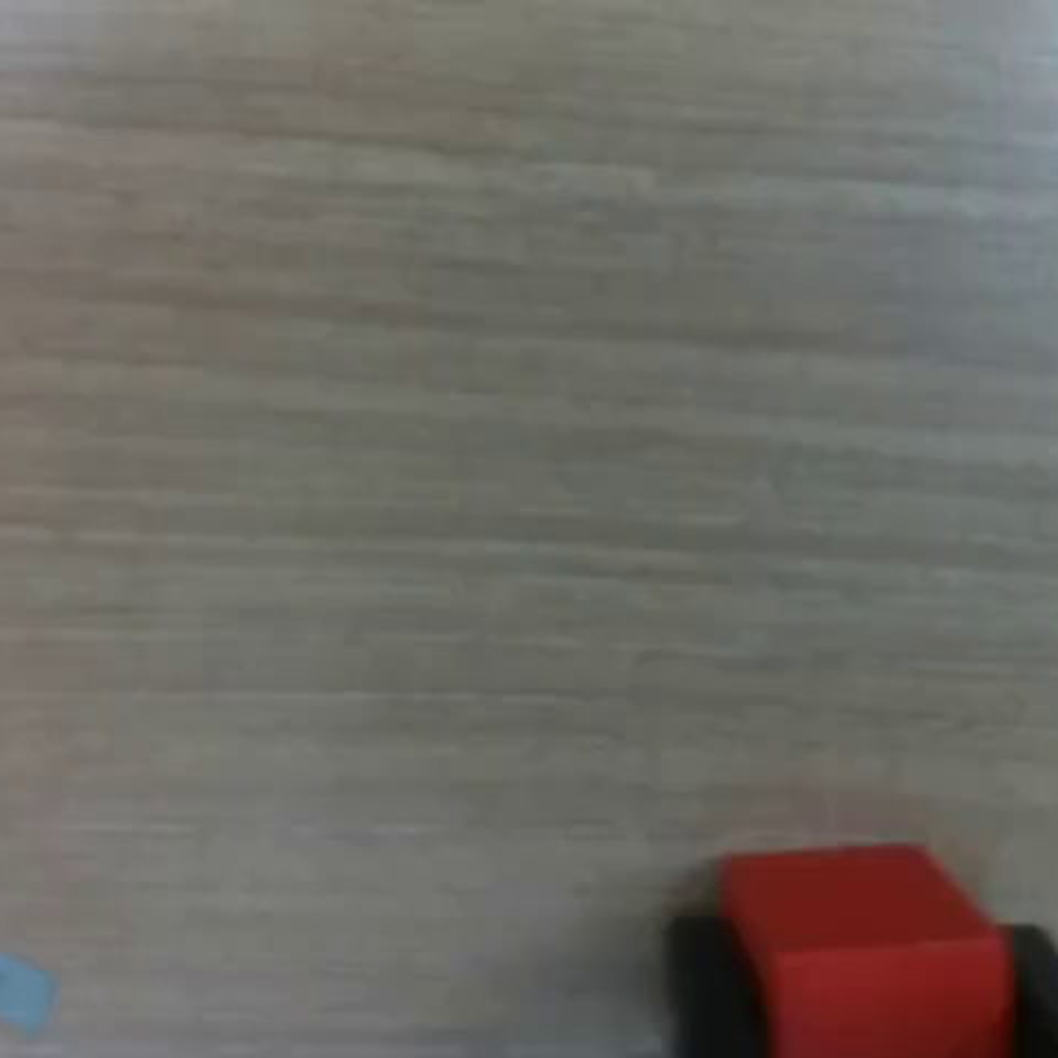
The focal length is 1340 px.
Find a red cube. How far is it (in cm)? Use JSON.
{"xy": [878, 959], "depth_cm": 13.7}
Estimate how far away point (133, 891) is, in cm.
15.5
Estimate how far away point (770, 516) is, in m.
0.153
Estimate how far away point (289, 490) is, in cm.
14.8
